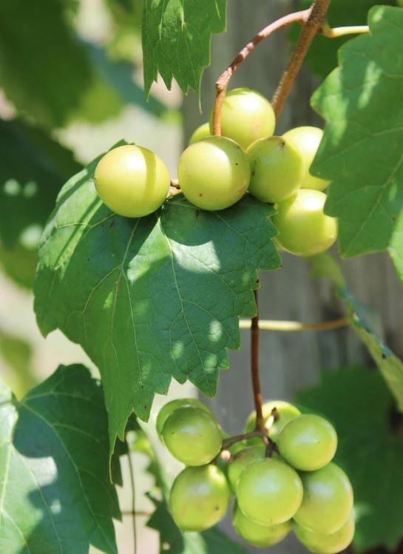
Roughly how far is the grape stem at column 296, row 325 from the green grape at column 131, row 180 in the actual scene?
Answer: 11.3 cm.
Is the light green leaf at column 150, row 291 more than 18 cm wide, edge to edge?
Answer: No.
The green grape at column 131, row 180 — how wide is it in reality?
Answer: 2.2 cm.
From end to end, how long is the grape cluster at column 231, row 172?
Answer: 6.9 cm.
